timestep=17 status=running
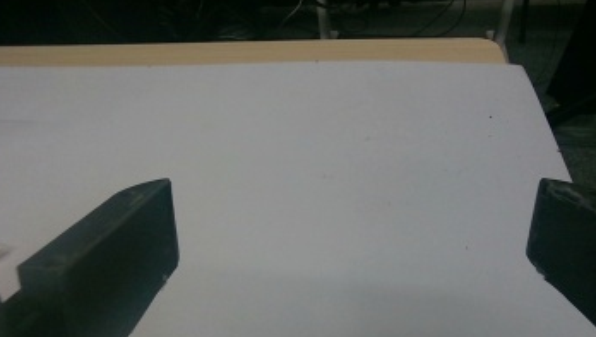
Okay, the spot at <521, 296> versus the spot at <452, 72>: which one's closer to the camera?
the spot at <521, 296>
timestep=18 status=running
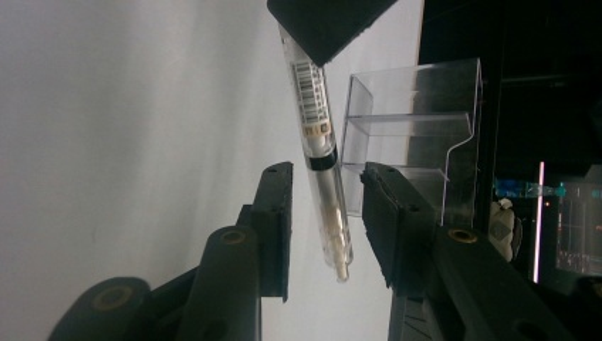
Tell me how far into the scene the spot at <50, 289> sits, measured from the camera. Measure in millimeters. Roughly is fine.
96mm
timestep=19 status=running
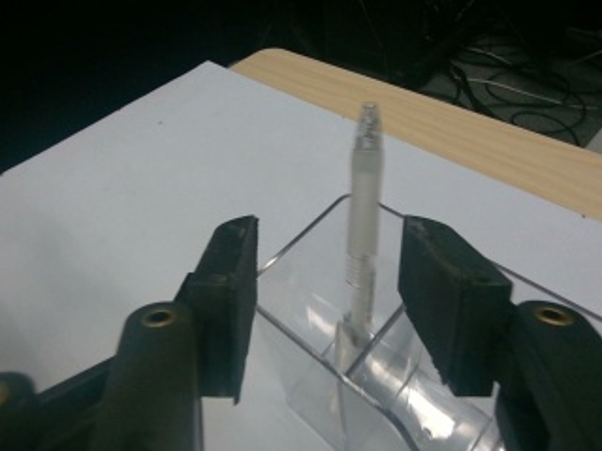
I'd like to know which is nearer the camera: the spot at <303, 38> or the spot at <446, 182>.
the spot at <446, 182>
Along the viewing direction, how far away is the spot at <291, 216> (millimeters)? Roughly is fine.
294mm
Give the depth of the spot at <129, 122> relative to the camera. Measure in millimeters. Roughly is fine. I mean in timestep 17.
357mm
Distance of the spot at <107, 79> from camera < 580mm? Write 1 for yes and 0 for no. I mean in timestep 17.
1
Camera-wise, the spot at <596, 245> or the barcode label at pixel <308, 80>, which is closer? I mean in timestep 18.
the barcode label at pixel <308, 80>
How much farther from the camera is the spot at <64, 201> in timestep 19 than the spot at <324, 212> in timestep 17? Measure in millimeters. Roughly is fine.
85mm
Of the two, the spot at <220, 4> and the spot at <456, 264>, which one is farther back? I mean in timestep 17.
the spot at <220, 4>
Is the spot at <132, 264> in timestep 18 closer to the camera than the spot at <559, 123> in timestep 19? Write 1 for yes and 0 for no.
1
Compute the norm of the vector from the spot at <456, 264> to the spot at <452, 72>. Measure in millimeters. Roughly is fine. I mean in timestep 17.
206mm
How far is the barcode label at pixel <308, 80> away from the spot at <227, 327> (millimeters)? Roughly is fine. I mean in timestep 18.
57mm
